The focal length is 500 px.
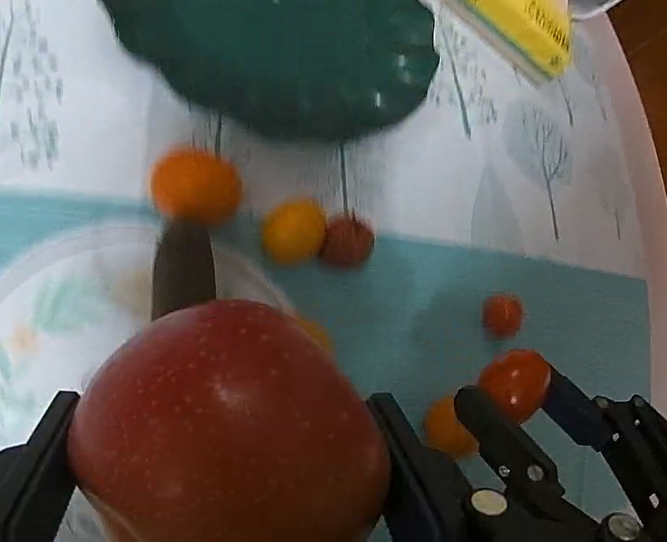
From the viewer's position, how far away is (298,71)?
304mm

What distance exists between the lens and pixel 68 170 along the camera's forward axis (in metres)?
0.23

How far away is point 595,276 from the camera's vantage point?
1.372 feet

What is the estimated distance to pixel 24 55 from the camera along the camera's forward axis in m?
0.23

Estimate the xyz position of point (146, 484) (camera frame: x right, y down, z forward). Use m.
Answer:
(-0.027, 0.033, 0.067)

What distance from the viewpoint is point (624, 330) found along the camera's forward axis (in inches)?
16.95

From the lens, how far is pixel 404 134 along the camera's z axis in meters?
0.34

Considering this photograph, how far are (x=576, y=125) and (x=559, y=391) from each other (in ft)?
1.17

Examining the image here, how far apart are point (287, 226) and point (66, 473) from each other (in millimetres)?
186

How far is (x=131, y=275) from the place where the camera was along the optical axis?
0.777 feet

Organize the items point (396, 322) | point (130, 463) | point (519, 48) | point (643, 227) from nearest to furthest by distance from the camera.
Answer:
point (130, 463), point (396, 322), point (519, 48), point (643, 227)

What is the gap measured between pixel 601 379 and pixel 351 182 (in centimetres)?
29.5

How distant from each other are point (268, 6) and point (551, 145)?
280 mm

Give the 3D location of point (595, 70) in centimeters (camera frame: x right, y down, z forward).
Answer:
(33.5, -23.7, 51.6)

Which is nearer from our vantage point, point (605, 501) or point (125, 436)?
point (125, 436)

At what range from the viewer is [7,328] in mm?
202

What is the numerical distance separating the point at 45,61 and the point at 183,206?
0.13m

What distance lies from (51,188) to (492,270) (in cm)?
29.3

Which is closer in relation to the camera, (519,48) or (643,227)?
(519,48)

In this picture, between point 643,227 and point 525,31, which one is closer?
point 525,31

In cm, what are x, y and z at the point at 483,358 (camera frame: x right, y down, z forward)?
(10.6, 5.9, 33.3)

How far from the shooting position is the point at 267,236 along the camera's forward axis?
257 millimetres

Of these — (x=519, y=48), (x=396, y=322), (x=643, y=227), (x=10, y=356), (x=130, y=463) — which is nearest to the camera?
(x=130, y=463)
